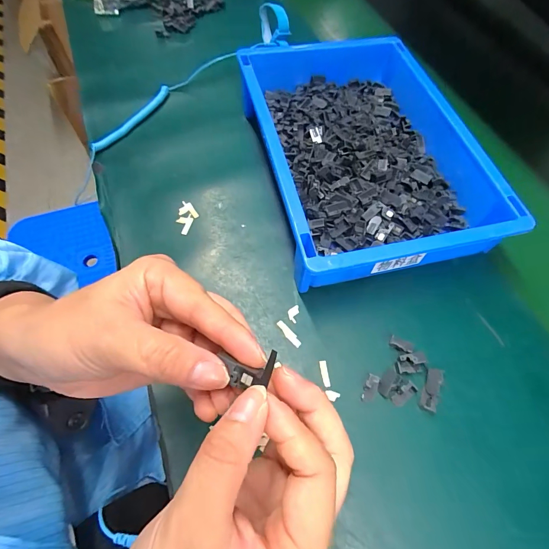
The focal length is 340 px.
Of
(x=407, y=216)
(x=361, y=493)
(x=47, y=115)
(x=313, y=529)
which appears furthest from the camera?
(x=47, y=115)

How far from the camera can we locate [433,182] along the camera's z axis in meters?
0.363

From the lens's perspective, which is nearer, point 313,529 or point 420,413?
point 313,529

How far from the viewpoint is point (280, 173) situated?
313mm

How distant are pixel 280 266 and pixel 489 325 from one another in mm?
202

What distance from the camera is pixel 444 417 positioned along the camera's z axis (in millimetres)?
273

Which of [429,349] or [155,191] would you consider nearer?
[429,349]

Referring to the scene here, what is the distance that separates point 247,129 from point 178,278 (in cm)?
33.9

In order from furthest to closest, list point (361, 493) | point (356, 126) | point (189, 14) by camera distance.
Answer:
point (189, 14) > point (356, 126) > point (361, 493)

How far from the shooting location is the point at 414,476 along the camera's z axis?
0.257m

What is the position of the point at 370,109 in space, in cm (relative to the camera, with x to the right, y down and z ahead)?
(12.1, -20.7, 42.0)

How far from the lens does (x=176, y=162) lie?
1.371 ft

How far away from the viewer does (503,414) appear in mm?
272

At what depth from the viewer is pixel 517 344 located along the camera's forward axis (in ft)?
0.972

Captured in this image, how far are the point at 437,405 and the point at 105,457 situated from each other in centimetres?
29.0

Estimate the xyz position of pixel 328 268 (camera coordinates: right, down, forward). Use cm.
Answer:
(4.2, -0.5, 26.5)

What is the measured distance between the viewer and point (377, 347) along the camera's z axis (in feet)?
0.982

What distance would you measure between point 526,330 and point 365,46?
370 millimetres

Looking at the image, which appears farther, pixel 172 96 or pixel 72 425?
pixel 172 96

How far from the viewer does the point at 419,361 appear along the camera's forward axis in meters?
0.285

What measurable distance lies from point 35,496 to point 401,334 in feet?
0.911

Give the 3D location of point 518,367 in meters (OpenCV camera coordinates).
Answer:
(0.210, 0.079, 0.288)

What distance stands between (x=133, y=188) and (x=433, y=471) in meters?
0.403
